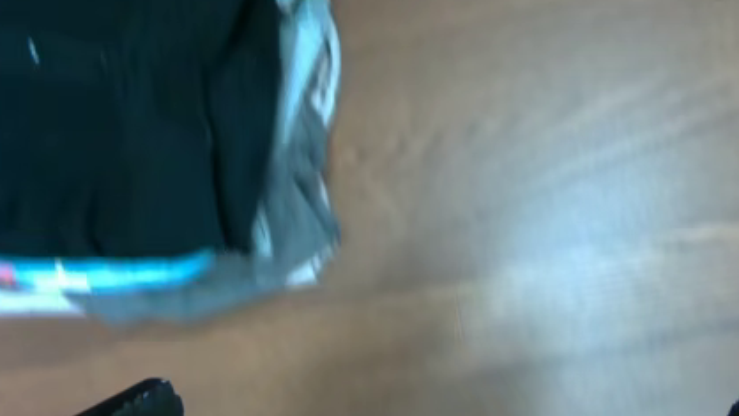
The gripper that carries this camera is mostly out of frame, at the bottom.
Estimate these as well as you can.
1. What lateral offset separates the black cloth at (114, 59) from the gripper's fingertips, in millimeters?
left 216
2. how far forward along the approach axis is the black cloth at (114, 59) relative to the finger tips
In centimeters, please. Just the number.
29.3
